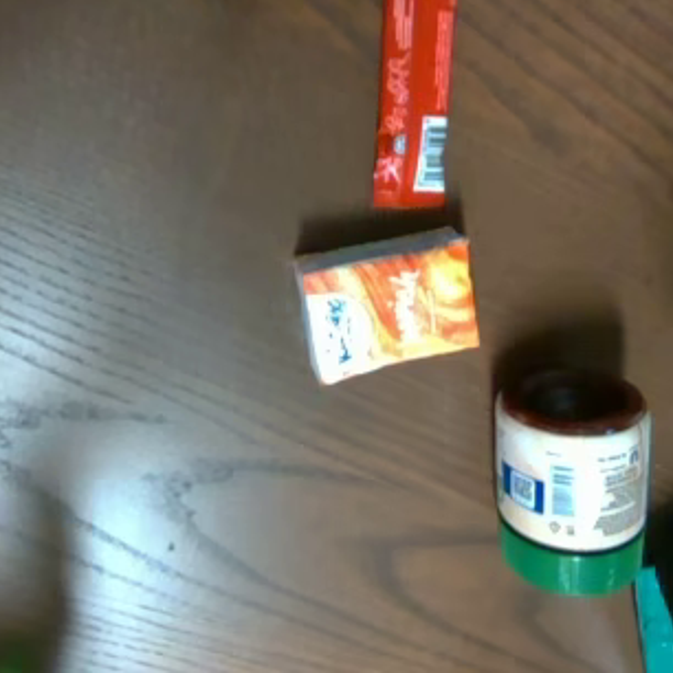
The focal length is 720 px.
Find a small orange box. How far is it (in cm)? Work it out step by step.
Pixel: (388, 289)
Edge pixels: (306, 322), (472, 289)
Size in the image = sqrt((472 - 306)^2 + (322 - 289)^2) = 169 px
Physical size: about 7.2 cm
Distance from the camera = focal length * physical size / size in the image = 720 * 7.2 / 169 = 30.7 cm
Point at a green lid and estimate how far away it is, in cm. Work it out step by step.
Pixel: (564, 572)
Edge pixels: (504, 556), (640, 565)
Size in the image = sqrt((640 - 504)^2 + (565 - 556)^2) = 136 px
Physical size: about 6.0 cm
Distance from the camera = focal length * physical size / size in the image = 720 * 6.0 / 136 = 31.8 cm
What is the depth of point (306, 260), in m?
0.30
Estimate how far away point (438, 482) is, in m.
0.36
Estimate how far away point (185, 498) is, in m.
0.34
